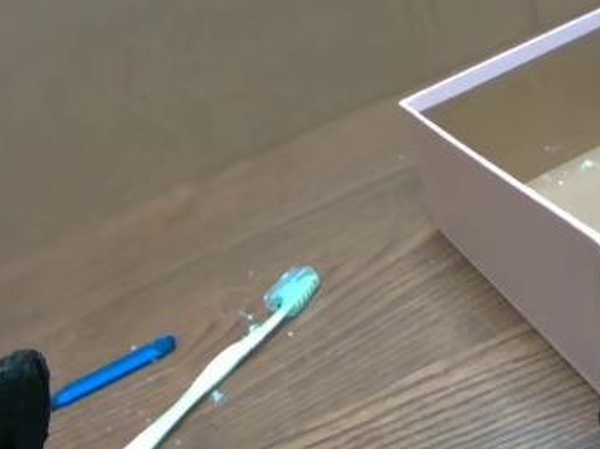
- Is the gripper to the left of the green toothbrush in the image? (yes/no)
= No.
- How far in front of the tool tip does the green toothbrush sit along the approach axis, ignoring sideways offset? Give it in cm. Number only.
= 24.2
